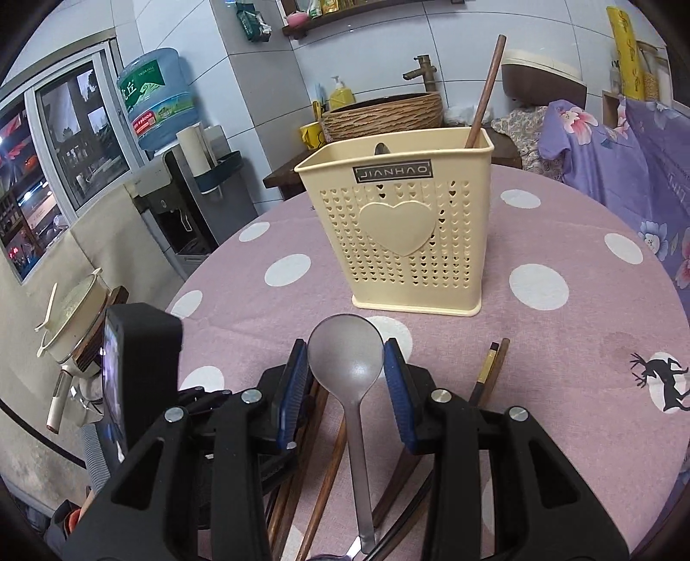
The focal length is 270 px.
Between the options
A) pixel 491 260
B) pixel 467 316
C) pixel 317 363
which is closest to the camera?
pixel 317 363

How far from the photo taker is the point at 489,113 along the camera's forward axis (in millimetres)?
719

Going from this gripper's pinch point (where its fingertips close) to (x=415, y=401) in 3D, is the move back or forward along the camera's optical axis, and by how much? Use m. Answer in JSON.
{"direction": "back", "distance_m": 0.051}

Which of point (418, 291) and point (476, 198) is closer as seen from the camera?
point (476, 198)

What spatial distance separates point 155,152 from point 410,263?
1033mm

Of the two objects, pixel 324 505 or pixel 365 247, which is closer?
pixel 324 505

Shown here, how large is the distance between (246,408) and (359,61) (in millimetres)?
1174

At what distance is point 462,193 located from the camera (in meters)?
0.152

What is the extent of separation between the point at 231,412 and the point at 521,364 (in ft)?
0.687

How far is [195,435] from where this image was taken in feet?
0.207

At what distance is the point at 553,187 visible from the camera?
349mm

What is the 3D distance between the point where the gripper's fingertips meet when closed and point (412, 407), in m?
0.057

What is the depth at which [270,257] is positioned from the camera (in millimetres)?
408

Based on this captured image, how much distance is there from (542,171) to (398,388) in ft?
2.158

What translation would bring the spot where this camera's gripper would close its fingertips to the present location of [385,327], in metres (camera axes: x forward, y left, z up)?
(0.119, -0.037, -0.010)

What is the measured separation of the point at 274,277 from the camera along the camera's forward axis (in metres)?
0.363

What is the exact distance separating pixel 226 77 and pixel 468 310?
3.216 ft

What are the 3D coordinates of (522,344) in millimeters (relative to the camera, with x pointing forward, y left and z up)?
(187, -152, -56)

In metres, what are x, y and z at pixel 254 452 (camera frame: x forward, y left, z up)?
(0.061, 0.026, -0.050)

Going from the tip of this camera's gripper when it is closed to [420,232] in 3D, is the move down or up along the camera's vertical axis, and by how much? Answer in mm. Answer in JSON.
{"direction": "up", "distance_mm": 70}

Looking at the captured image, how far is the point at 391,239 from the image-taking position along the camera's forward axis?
19.9cm

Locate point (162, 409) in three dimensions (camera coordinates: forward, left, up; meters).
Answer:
(0.079, 0.075, -0.054)

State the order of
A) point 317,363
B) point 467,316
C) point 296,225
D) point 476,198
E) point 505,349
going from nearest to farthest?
point 317,363
point 476,198
point 505,349
point 467,316
point 296,225

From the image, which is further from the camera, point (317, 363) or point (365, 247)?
point (365, 247)

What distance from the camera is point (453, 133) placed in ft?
0.593

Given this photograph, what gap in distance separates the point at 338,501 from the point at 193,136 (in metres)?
0.889

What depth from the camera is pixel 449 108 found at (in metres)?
0.805
